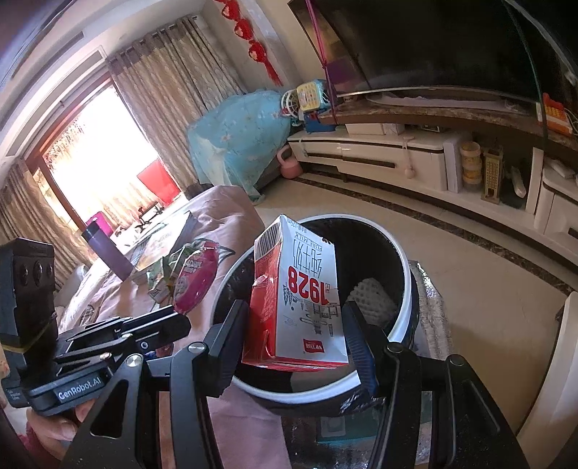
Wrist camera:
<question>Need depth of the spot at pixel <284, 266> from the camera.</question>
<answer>It's 106 mm away.</answer>
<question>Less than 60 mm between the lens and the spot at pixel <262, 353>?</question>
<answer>Nope</answer>
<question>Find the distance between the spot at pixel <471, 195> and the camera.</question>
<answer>It's 614 mm away.</answer>
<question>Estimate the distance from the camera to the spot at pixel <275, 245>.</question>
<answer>116 mm from the camera.</answer>
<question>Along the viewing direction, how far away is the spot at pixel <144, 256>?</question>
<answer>Around 440 mm.</answer>
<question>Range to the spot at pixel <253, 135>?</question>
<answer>1387 mm.</answer>
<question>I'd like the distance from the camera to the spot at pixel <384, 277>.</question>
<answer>Its depth is about 223 mm.</answer>
